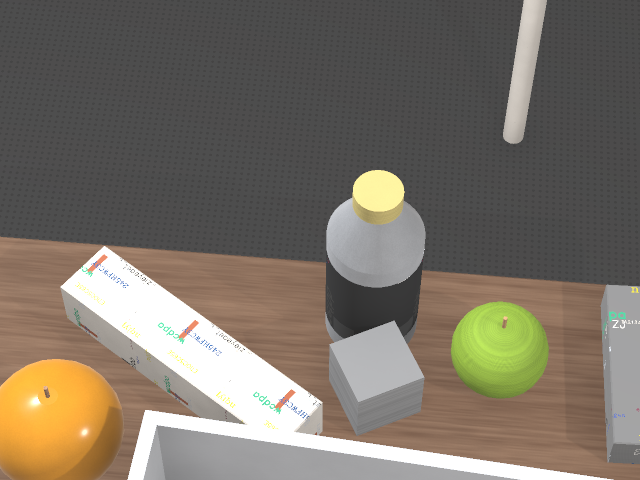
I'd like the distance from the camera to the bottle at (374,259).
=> 0.99 m
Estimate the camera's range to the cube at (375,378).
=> 1.02 m
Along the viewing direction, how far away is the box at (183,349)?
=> 1.03 m
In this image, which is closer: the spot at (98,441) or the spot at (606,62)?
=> The spot at (98,441)
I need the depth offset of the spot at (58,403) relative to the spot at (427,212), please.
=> -1.23 m
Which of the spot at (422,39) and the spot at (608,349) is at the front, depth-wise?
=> The spot at (608,349)
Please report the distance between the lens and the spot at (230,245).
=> 2.17 m
